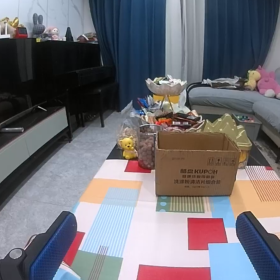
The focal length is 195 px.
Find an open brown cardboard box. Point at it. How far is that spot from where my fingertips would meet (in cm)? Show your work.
Where the fingertips would meet: at (156, 208), depth ≈ 13.1 cm
Open brown cardboard box: at (195, 169), depth ≈ 51.9 cm
Ahead = object depth − fingertip depth = 51.9 − 13.1 = 38.8 cm
Right of the fingertips ≈ 10.7 cm
Down from the fingertips ≈ -0.4 cm
Straight-line distance = √(ahead² + right² + down²) = √(38.8² + 10.7² + (-0.4)²) = 40.3 cm
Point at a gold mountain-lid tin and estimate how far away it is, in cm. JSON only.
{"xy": [234, 132], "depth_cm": 66.5}
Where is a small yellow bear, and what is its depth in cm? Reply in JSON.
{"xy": [128, 147], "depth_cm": 75.8}
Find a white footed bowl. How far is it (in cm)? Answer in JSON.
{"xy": [166, 87], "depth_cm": 81.5}
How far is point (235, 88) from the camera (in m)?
2.256
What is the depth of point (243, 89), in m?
2.297
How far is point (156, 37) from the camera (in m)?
2.434
